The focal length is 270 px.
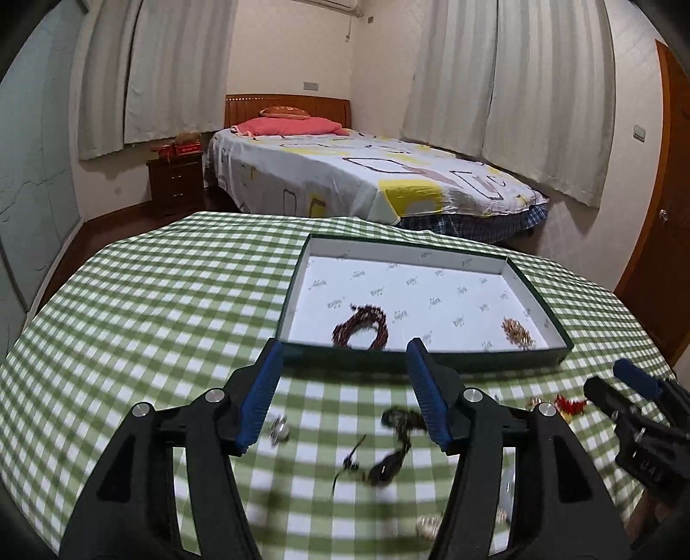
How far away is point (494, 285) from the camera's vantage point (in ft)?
1.237

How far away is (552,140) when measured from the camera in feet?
3.541

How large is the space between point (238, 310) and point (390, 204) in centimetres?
41.3

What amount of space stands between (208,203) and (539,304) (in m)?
2.304

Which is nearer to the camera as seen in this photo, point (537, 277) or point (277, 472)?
point (277, 472)

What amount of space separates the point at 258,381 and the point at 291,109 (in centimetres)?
240.9

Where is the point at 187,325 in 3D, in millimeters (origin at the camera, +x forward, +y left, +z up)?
(251, 172, -52)

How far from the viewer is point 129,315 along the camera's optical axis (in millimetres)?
245

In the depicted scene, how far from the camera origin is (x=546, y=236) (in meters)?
1.395

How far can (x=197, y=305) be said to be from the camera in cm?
28.0

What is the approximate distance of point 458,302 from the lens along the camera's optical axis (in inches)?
13.15

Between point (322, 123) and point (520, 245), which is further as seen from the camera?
point (322, 123)

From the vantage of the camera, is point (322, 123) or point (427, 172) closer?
point (427, 172)

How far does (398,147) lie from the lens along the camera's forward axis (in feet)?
4.926

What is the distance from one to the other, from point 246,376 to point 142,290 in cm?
31.4

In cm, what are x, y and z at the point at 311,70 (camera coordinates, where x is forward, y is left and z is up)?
(212.3, 35.7, 215.6)

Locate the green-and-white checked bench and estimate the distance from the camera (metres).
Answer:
[172, 301], 0.278 metres

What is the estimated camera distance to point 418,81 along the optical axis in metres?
1.692
